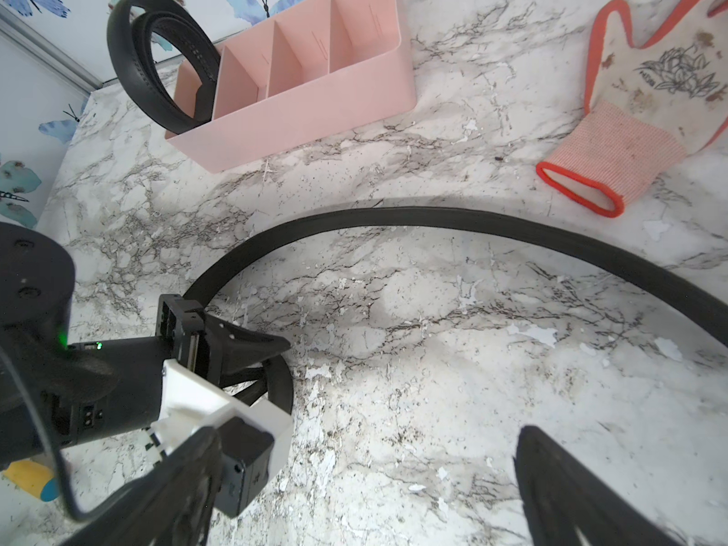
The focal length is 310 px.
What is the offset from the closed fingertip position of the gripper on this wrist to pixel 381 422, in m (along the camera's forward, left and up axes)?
(0.159, -0.015, -0.066)

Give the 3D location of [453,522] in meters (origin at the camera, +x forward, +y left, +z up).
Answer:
(0.220, -0.064, -0.166)

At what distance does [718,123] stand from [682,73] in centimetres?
4.4

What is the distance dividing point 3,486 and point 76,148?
52.8 cm

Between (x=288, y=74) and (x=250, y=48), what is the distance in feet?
0.214

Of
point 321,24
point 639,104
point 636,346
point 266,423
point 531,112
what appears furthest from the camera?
point 321,24

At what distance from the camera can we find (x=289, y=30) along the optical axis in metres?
0.355

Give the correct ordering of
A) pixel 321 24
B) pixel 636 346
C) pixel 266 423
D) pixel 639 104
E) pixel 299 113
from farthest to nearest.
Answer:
pixel 321 24, pixel 299 113, pixel 639 104, pixel 636 346, pixel 266 423

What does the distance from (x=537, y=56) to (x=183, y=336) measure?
0.375 m

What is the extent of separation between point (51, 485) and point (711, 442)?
599 millimetres

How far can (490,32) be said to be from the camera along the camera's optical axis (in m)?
0.319

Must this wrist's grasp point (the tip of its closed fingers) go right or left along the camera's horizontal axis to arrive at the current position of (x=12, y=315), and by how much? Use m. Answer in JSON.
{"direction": "left", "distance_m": 0.137}

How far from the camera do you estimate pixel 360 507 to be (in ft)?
0.797

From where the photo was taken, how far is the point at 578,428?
210 mm

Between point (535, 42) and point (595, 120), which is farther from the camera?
point (535, 42)

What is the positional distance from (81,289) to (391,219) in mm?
482

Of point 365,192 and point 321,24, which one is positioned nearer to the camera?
point 365,192

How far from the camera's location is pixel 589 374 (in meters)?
0.215

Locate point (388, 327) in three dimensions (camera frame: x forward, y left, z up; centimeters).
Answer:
(27.3, -2.2, -4.5)

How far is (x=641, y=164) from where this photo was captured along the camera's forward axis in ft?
0.745

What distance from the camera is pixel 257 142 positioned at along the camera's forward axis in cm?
36.1

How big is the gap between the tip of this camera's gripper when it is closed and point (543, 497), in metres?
0.051

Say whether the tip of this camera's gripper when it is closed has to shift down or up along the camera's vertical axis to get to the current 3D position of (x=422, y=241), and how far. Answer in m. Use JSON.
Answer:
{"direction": "up", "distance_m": 0.077}

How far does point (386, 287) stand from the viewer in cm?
28.4

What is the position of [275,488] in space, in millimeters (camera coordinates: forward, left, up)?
(270, 78, -178)

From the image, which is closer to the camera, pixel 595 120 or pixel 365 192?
pixel 595 120

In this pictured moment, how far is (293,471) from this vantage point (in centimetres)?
26.9
